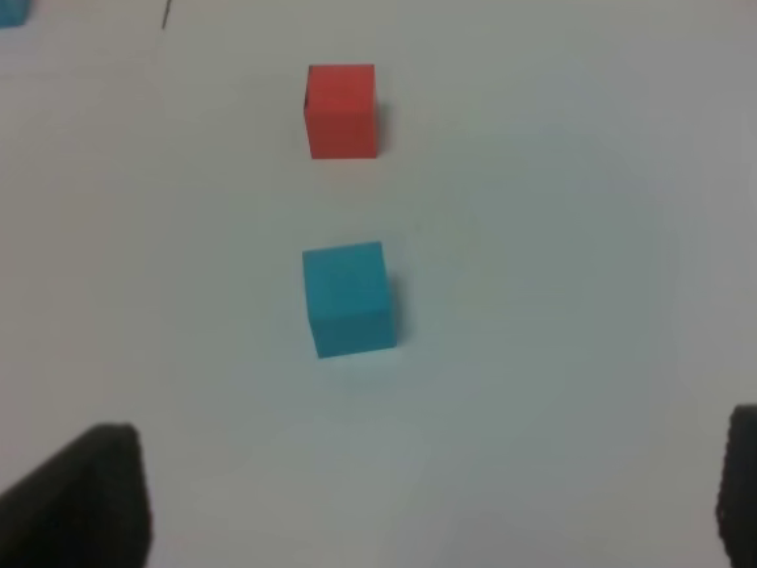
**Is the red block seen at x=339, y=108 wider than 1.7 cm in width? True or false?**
true

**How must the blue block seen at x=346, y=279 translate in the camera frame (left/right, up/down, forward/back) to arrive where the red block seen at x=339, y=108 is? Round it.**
left by 1 cm, then up by 10 cm, then forward by 8 cm

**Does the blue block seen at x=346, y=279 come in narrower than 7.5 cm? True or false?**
true

